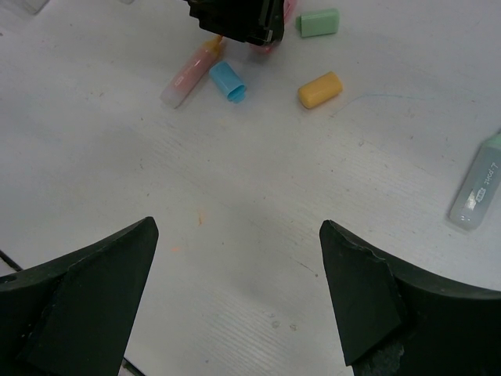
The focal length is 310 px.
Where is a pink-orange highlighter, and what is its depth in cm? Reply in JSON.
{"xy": [206, 55], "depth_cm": 33.7}
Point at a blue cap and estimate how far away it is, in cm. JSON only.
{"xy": [221, 74], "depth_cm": 32.0}
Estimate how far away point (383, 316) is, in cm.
8.2
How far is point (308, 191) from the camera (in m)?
0.291
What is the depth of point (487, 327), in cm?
5.0
